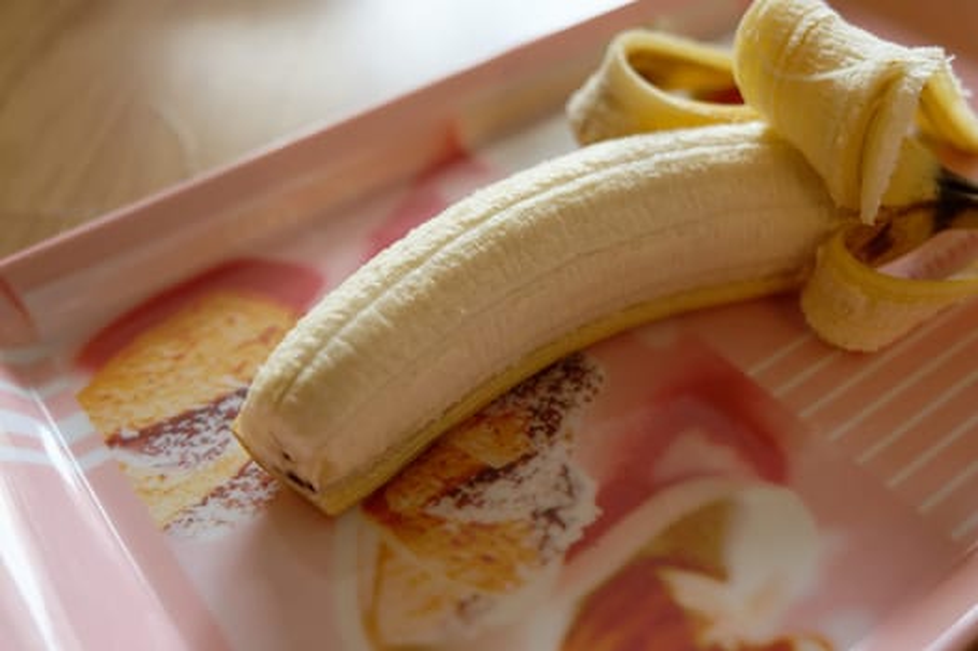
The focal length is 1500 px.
To fit around the curved banana body at pixel x=527, y=291, the fingers should spread 3.9 cm.
In this image, the depth of the curved banana body at pixel x=527, y=291 is roughly 32.2 cm.
